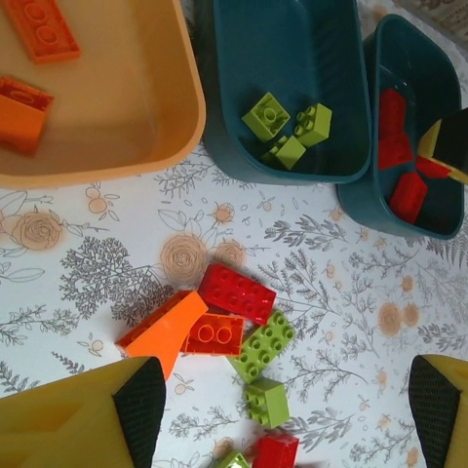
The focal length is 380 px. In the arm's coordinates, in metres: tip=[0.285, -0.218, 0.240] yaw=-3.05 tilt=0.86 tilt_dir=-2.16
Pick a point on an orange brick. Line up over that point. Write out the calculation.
Orange brick: pixel (160, 335)
Spot straight below the gripper: (101, 330)
Offset right in the picture ~ 0.033 m
Offset up in the picture ~ -0.003 m
Picture right, in the arm's axes = (cos(yaw), sin(yaw)) = (cos(-3.05), sin(-3.05)) = (-0.996, -0.091)
Picture up, in the arm's axes = (-sin(yaw), cos(yaw)) = (0.091, -0.996)
Move = offset right * picture right + offset up * picture up = 0.033 * (-0.996, -0.091) + (-0.003) * (0.091, -0.996) = (-0.033, 0.000) m
Target = tip + move = (0.285, -0.218) + (-0.033, 0.000) = (0.252, -0.218) m
Distance to move = sqrt((-0.033)**2 + 0.000**2) = 0.033 m
Lined up to begin with (within 0.02 m)? 0.033 >= 0.02, so no
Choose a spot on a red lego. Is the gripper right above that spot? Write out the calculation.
Red lego: pixel (224, 290)
Spot straight below the gripper: (101, 330)
Offset right in the picture ~ 0.088 m
Offset up in the picture ~ 0.029 m
Picture right, in the arm's axes = (cos(yaw), sin(yaw)) = (cos(-3.05), sin(-3.05)) = (-0.996, -0.091)
Picture up, in the arm's axes = (-sin(yaw), cos(yaw)) = (0.091, -0.996)
Move = offset right * picture right + offset up * picture up = 0.088 * (-0.996, -0.091) + 0.029 * (0.091, -0.996) = (-0.085, -0.037) m
Target = tip + move = (0.285, -0.218) + (-0.085, -0.037) = (0.200, -0.255) m
Distance to move = sqrt((-0.085)**2 + (-0.037)**2) = 0.093 m
Lined up (within 0.02 m)? 0.093 >= 0.02, so no
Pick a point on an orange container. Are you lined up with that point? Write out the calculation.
Orange container: pixel (127, 112)
Spot straight below the gripper: (101, 330)
Offset right in the picture ~ 0.006 m
Offset up in the picture ~ 0.168 m
Picture right, in the arm's axes = (cos(yaw), sin(yaw)) = (cos(-3.05), sin(-3.05)) = (-0.996, -0.091)
Picture up, in the arm's axes = (-sin(yaw), cos(yaw)) = (0.091, -0.996)
Move = offset right * picture right + offset up * picture up = 0.006 * (-0.996, -0.091) + 0.168 * (0.091, -0.996) = (0.009, -0.168) m
Target = tip + move = (0.285, -0.218) + (0.009, -0.168) = (0.294, -0.386) m
Distance to move = sqrt(0.009**2 + (-0.168)**2) = 0.168 m
Lined up (within 0.02 m)? 0.168 >= 0.02, so no
